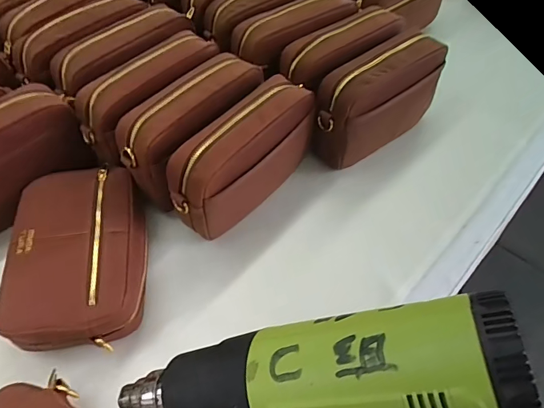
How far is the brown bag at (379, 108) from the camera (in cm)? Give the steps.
Edges: (312, 137), (447, 52)
Actual size ≈ 20.2 cm
Size in the image = √((447 − 312)² + (137 − 52)²) = 160 px
Focal length ≈ 420 px
Depth = focal length × actual size ÷ size in the image = 420 × 20.2 ÷ 160 = 53.0 cm
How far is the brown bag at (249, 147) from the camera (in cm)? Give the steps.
Edges: (172, 204), (314, 95)
Actual size ≈ 20.5 cm
Size in the image = √((314 − 172)² + (204 − 95)²) = 179 px
Depth = focal length × actual size ÷ size in the image = 420 × 20.5 ÷ 179 = 48.1 cm
